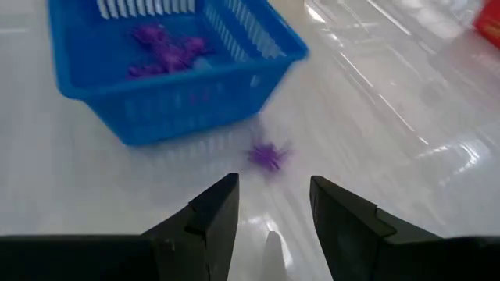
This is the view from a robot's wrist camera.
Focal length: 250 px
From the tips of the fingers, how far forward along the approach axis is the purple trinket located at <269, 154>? about 56 mm
